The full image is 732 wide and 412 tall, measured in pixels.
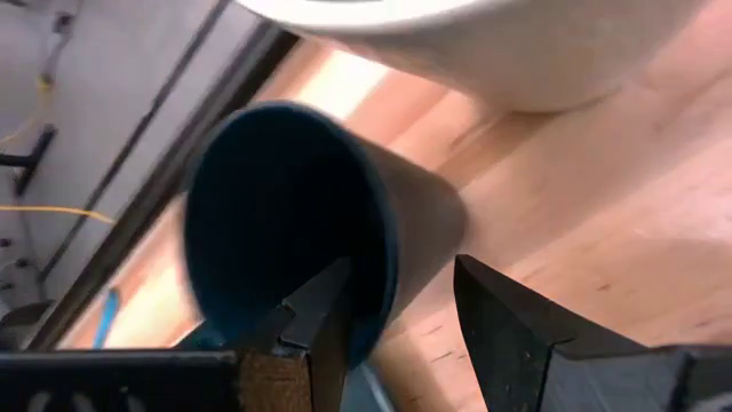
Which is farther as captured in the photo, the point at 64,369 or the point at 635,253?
the point at 635,253

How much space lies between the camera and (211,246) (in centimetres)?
11.8

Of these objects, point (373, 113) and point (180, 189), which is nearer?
point (373, 113)

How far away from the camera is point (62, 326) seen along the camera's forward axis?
409 mm

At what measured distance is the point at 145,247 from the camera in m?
0.336

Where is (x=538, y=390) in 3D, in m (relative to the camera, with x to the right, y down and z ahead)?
(0.028, 0.031, 0.062)

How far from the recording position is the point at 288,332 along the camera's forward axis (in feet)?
0.202

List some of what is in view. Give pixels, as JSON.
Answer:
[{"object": "cup", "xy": [286, 218]}]

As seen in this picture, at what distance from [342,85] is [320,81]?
0.017 m

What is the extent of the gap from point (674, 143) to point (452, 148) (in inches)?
3.62

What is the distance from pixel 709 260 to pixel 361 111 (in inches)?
6.92

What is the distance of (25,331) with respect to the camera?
0.451 meters

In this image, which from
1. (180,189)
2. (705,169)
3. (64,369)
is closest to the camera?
(64,369)

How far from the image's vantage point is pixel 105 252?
1.166 feet

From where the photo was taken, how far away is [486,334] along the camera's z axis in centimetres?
8.2

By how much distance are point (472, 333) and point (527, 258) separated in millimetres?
98

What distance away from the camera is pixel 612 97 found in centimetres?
15.8

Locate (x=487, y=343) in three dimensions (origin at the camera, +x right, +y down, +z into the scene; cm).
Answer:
(2.6, 3.0, 8.2)
